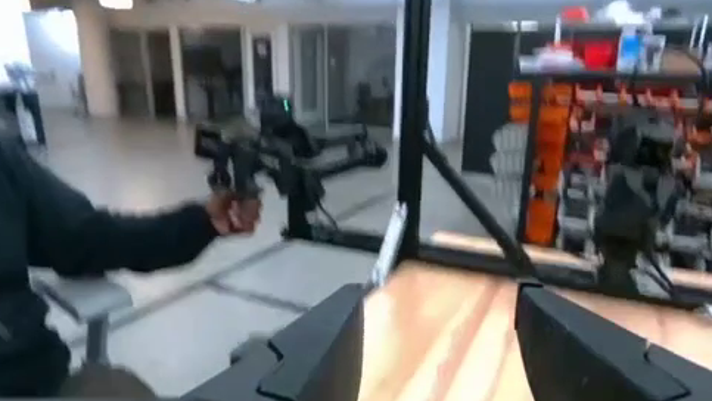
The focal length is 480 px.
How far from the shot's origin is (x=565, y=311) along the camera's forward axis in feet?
0.274

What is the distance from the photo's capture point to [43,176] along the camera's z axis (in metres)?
0.796

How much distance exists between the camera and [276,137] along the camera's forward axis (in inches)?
34.58

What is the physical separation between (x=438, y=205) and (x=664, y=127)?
2893 millimetres

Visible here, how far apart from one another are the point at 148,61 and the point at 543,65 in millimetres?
4685

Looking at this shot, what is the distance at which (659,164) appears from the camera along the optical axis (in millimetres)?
576

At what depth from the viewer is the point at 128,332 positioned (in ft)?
7.255

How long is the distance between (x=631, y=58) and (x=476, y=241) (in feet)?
5.311

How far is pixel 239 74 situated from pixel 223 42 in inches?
14.93

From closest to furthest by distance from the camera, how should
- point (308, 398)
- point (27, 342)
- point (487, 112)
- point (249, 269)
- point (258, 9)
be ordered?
point (308, 398) < point (27, 342) < point (249, 269) < point (487, 112) < point (258, 9)

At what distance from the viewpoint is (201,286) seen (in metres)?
2.690

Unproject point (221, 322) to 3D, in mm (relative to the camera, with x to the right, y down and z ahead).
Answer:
(-639, 587, 2313)

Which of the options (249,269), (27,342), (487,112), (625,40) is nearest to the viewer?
(27,342)

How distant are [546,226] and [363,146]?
186.7 cm

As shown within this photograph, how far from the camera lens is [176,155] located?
4.996 m

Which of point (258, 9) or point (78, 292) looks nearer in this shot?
point (78, 292)

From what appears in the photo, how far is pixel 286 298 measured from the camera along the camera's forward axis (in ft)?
8.358

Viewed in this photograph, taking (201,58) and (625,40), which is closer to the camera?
(625,40)

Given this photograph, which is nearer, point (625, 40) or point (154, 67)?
point (625, 40)

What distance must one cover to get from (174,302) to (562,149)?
2.163m

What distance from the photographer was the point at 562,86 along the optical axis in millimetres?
2345

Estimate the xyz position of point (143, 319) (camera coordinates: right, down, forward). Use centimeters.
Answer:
(-101.2, 57.1, 233.0)

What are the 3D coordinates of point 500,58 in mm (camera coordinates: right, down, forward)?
(1082, -1058, 3518)
